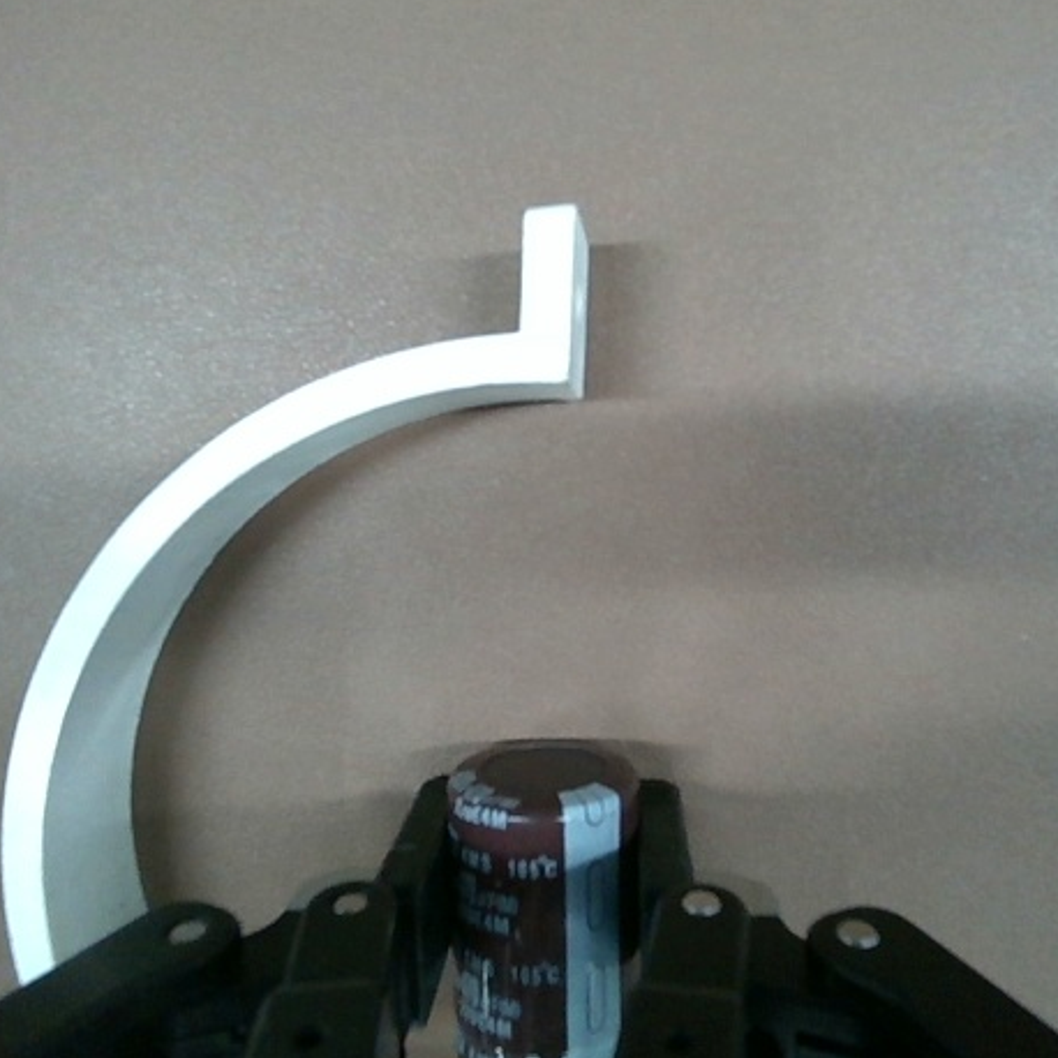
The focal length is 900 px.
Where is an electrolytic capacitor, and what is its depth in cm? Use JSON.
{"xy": [532, 888], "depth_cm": 12.7}
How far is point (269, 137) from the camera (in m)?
0.146
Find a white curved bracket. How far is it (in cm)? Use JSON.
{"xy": [204, 516], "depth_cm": 13.1}
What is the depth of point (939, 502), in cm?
14.9
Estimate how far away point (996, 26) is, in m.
0.140
